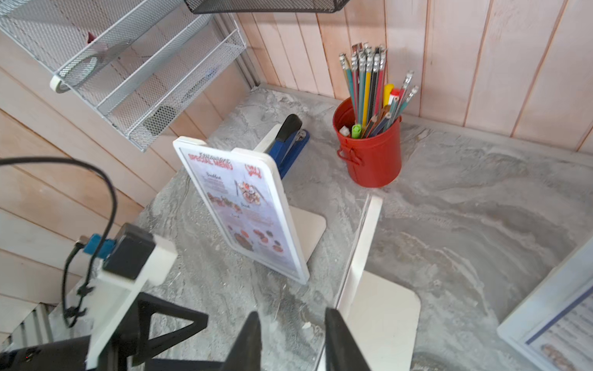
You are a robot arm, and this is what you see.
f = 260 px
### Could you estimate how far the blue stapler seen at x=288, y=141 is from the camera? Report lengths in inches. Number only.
20.3

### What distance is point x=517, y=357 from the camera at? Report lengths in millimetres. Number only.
281

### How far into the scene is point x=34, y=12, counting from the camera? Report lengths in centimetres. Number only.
42.5

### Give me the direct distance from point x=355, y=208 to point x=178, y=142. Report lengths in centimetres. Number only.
28.7

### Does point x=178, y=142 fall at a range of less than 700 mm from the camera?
yes

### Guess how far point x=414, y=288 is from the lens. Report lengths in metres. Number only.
0.347

